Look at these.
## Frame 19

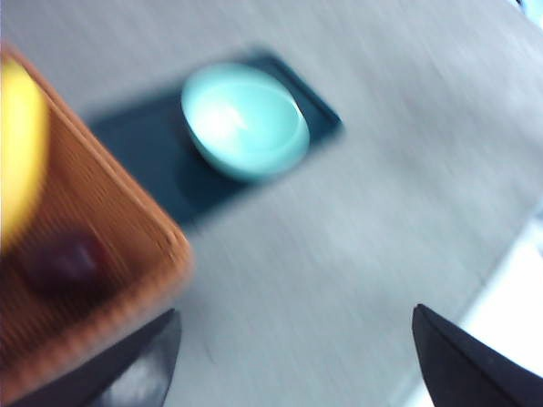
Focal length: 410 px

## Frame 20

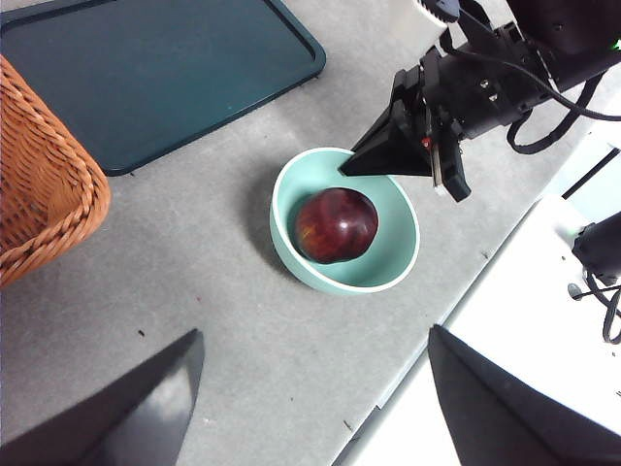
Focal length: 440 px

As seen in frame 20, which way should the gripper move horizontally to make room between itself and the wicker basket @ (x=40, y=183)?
right
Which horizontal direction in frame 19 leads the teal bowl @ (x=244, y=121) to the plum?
left
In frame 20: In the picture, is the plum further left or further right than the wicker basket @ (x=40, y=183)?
right
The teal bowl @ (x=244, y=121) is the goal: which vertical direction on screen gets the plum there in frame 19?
up
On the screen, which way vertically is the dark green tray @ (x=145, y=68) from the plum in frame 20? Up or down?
up
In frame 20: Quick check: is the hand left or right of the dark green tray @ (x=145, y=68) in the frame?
right
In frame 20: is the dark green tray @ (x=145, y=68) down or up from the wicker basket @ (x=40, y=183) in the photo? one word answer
up
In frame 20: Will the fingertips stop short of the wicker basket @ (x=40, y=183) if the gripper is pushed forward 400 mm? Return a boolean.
false
